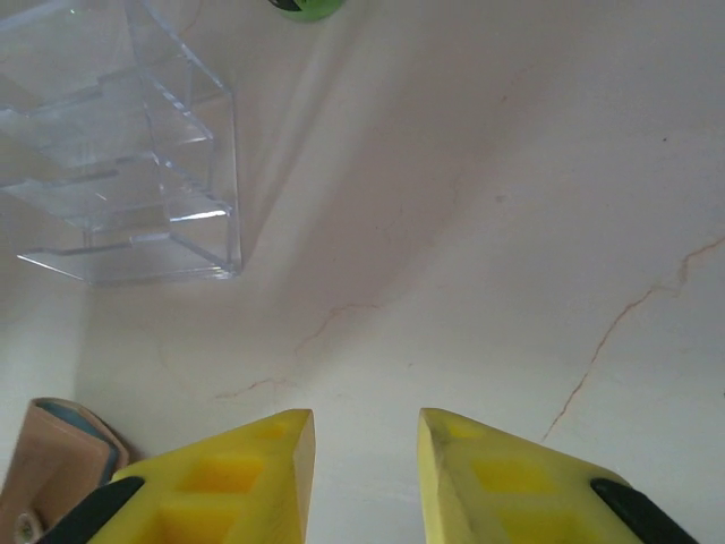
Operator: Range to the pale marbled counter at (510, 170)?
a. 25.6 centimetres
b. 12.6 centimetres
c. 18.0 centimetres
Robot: c
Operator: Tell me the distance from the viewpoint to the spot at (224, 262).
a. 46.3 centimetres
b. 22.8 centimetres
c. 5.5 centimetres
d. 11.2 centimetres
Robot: b
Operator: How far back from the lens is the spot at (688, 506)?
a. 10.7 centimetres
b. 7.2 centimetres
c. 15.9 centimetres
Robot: c
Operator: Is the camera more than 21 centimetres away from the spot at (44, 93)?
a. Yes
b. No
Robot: a
